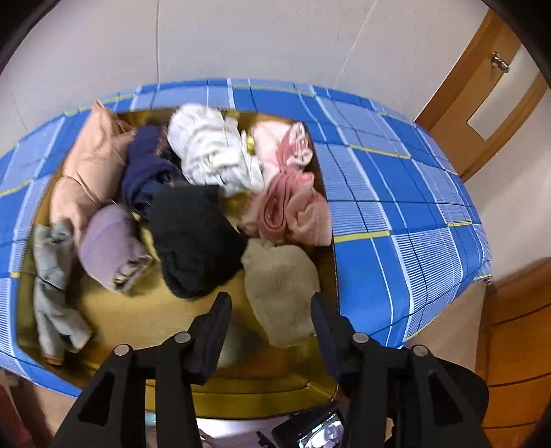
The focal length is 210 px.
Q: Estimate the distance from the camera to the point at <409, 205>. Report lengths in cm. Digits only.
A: 27.8
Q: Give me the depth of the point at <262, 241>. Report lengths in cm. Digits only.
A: 15.7
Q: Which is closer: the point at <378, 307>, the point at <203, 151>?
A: point at <203, 151>
